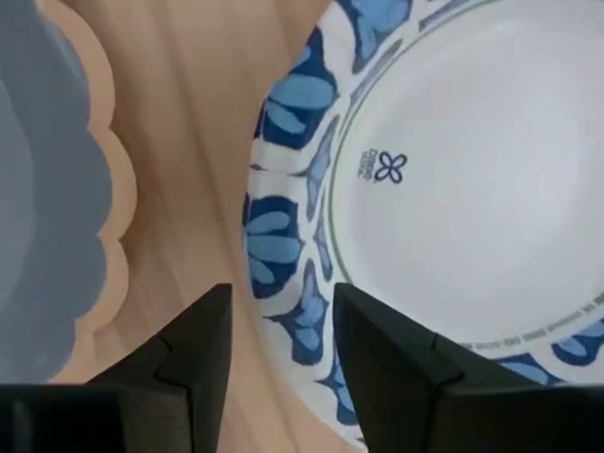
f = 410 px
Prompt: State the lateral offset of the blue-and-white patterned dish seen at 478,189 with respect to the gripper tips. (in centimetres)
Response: right 7.5

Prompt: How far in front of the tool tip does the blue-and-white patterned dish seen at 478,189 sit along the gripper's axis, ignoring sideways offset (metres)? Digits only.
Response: 0.053

